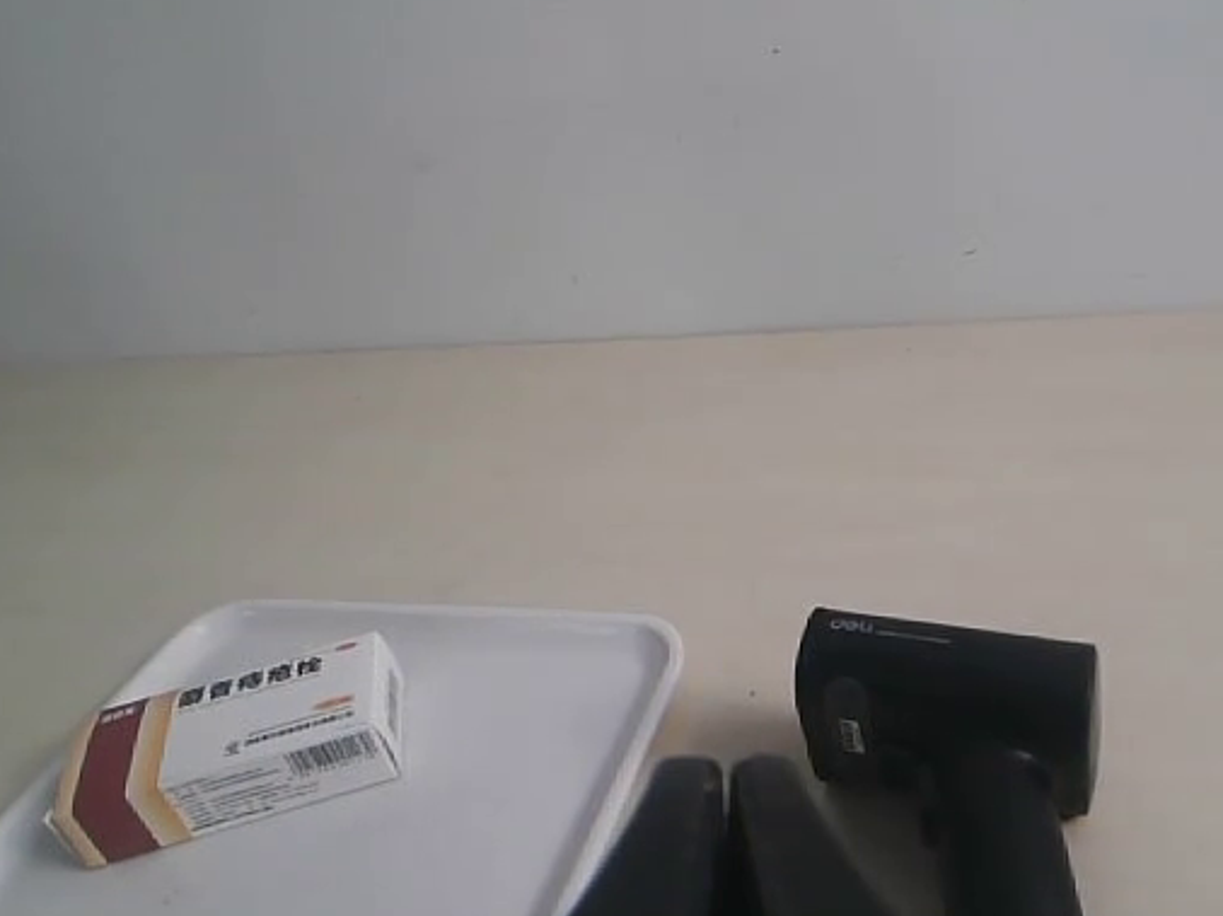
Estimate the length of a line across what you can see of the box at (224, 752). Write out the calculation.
Actual size ≈ 5.6 cm
Edge pixels: (205, 685), (244, 820)
Size in the image = sqrt((244 - 205)^2 + (820 - 685)^2) = 141 px
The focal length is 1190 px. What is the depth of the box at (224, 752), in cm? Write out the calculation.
Distance from the camera = focal length * actual size / size in the image = 1190 * 5.6 / 141 = 47.3 cm
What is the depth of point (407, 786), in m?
0.451
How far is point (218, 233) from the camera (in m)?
0.744
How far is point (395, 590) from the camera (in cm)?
55.6
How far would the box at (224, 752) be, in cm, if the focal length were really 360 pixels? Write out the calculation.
Distance from the camera = focal length * actual size / size in the image = 360 * 5.6 / 141 = 14.3 cm
